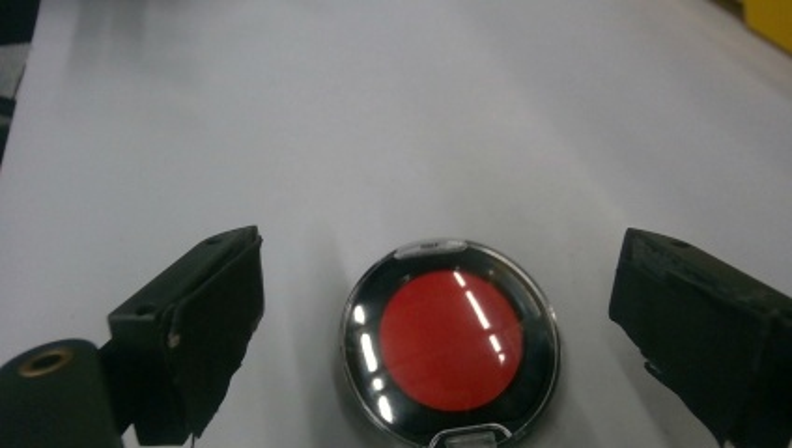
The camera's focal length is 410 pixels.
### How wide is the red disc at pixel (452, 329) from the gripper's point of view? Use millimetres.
About 39 millimetres

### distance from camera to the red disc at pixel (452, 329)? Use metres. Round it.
About 0.12 metres

